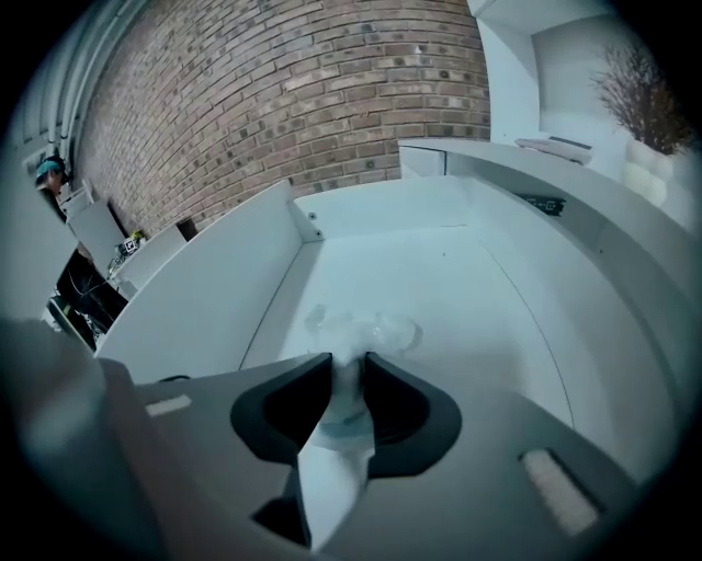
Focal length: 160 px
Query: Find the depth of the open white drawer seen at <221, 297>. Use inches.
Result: Maybe 5.2 inches.
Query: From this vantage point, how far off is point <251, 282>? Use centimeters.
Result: It's roughly 17.3 centimeters from the lens.
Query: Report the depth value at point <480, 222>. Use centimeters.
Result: The depth is 19.1 centimeters.
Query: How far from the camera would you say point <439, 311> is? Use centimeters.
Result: 14.0 centimeters from the camera.
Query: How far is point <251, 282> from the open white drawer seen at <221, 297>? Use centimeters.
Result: It's about 4.4 centimeters.
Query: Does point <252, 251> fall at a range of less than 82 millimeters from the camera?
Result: Nope
